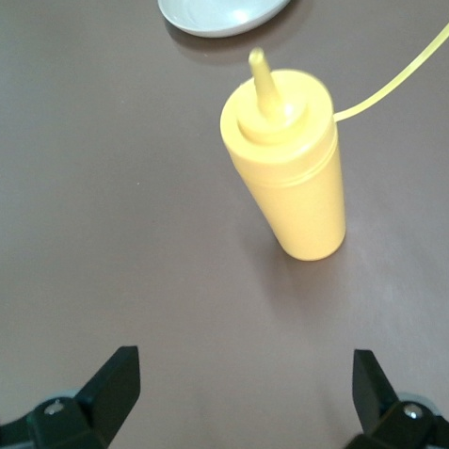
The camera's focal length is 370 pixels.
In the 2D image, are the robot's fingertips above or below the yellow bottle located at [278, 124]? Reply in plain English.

In the 2D image, the robot's fingertips are below the yellow bottle located at [278, 124].

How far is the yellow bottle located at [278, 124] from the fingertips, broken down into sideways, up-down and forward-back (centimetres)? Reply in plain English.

Head 1.3 cm to the right, 10.7 cm up and 2.7 cm forward.

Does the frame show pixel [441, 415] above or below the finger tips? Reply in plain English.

Pixel [441, 415] appears below the finger tips in the frame.

